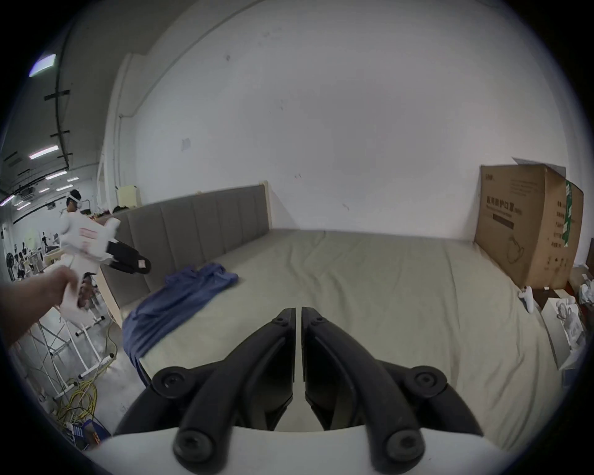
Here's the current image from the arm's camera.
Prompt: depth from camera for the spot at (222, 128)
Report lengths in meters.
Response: roughly 1.344 meters

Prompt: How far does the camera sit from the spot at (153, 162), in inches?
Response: roughly 81.9 inches

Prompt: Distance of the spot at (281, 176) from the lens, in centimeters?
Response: roughly 125.0 centimeters

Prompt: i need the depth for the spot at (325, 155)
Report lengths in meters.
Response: roughly 1.071 meters

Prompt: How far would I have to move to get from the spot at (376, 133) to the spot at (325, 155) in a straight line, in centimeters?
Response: roughly 36.8 centimeters

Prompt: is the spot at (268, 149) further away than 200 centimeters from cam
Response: no

